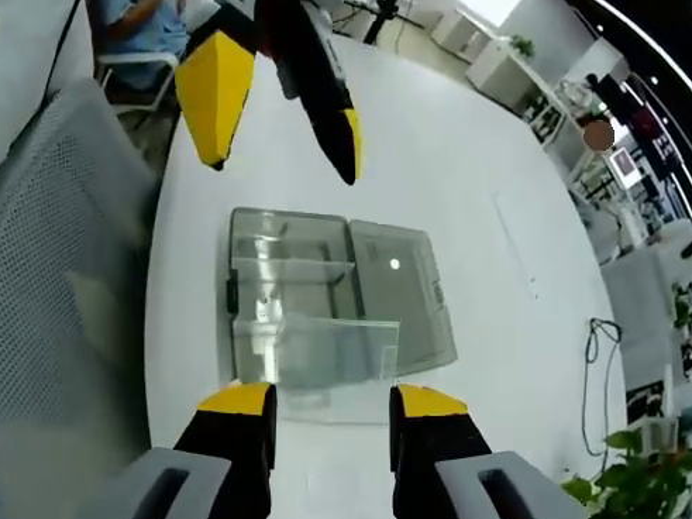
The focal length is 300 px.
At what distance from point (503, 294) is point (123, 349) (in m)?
0.514

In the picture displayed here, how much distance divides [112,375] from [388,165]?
44.8 cm

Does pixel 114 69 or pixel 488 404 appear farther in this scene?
pixel 114 69

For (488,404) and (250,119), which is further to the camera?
(250,119)

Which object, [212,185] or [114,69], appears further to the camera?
[114,69]

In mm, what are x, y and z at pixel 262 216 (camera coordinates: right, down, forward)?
(-78, -41, 272)

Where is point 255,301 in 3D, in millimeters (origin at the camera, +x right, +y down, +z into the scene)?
(-86, 40, 275)

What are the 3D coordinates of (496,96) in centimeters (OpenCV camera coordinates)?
(203.9, -214.9, 318.3)

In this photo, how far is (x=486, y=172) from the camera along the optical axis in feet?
1.946

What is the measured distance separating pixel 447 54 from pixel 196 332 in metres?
4.894

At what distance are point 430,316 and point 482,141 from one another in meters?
0.559

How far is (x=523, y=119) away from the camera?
133.09 inches

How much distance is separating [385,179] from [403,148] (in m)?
0.102

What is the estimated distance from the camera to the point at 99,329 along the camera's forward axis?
0.590ft

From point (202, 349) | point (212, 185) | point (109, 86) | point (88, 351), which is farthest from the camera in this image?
point (109, 86)

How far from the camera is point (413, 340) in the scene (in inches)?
11.92

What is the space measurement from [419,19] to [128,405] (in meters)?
5.402

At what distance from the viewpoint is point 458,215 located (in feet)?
1.545

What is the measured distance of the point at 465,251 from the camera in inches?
17.27

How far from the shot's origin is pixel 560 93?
2.800m

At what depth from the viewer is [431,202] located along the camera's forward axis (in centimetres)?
45.4

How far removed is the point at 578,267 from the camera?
650 mm

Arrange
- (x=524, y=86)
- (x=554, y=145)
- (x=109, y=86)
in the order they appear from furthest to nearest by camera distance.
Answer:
(x=524, y=86), (x=554, y=145), (x=109, y=86)
